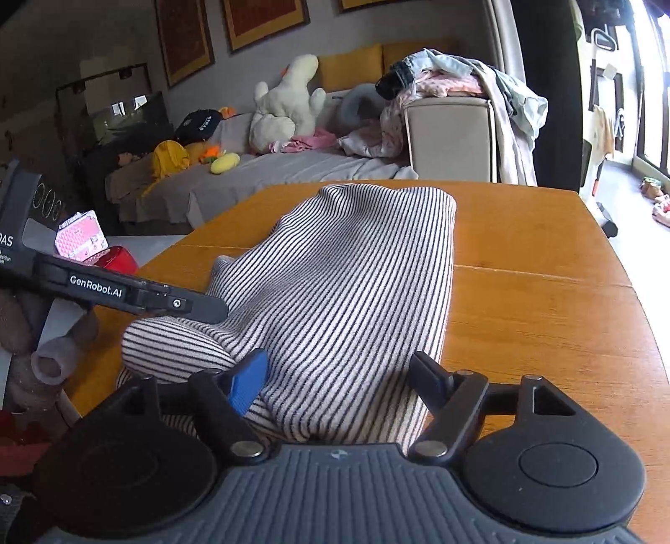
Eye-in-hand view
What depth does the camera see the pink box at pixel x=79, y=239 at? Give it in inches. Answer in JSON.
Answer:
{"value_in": 31.9}
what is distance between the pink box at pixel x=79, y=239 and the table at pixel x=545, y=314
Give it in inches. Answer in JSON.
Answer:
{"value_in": 48.8}
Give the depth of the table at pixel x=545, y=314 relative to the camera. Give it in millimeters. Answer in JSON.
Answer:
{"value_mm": 192}
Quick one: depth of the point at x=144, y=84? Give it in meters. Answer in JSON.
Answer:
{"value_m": 2.146}
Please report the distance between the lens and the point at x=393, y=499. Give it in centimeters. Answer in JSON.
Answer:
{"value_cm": 4.0}
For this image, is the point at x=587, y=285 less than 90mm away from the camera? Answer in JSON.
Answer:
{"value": false}
